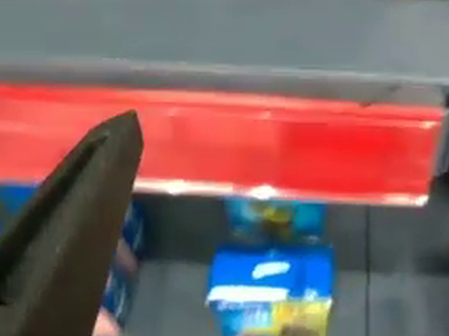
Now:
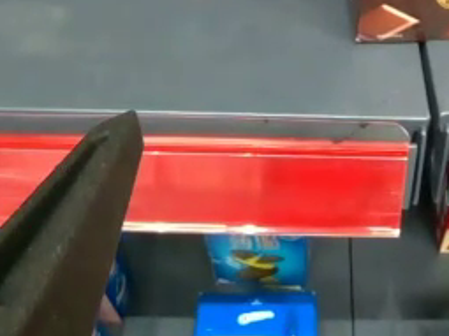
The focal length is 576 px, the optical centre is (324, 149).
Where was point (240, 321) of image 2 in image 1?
[255, 272]
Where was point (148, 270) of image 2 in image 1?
[164, 215]
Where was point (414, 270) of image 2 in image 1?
[433, 224]
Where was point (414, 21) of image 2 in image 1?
out of view
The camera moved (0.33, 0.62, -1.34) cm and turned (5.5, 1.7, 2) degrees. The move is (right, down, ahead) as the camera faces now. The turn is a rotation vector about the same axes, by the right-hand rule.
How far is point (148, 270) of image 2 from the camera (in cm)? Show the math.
Match in image 1: (164, 215)
Lens distortion: small
With the camera's turn undone = (164, 215) rotated by (-5.5, -1.7, -2) degrees = (146, 279)
Parallax in y = 279 - 270 = 9 px, too small to triangulate
Depth by eye: about 63.2 cm
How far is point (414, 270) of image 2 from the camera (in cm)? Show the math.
Match in image 1: (433, 224)
Lens distortion: small
With the camera's turn undone = (433, 224) rotated by (-5.5, -1.7, -2) degrees = (421, 277)
Parallax in x = 421 - 414 = 7 px, too small to triangulate
Depth by eye: about 64.0 cm
